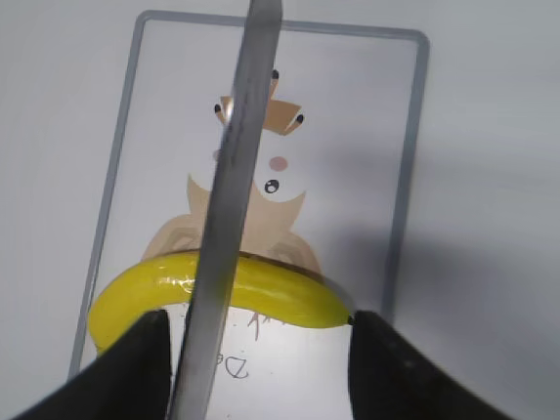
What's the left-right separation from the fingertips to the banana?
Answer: Right: 1 centimetre.
